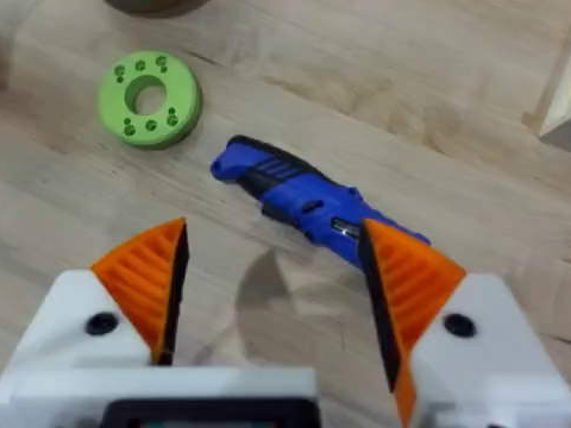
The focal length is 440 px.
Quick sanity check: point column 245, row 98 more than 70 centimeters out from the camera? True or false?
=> False
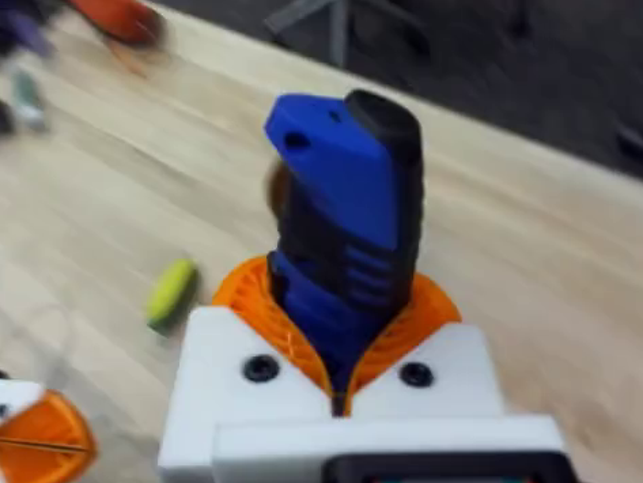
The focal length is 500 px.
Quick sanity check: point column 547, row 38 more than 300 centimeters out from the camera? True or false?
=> False
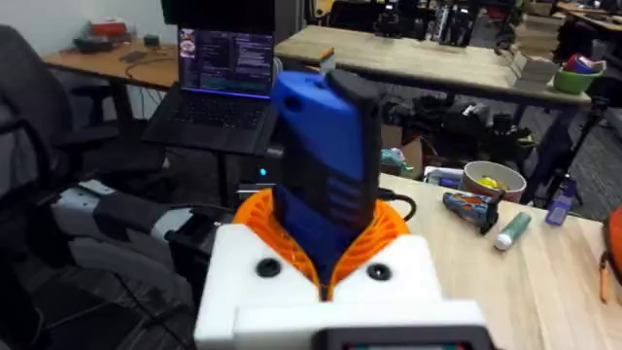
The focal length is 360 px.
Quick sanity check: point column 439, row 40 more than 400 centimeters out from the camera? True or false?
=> False
